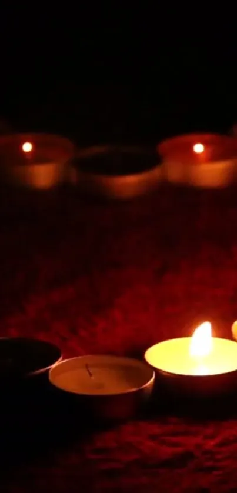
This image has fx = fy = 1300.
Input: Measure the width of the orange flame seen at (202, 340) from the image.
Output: roughly 0.008 meters
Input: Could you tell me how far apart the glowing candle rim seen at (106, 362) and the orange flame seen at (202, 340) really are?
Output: roughly 0.037 meters
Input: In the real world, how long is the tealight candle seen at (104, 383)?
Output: roughly 0.038 meters
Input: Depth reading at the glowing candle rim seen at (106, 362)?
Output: roughly 0.491 meters
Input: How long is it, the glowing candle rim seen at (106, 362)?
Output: roughly 0.039 meters
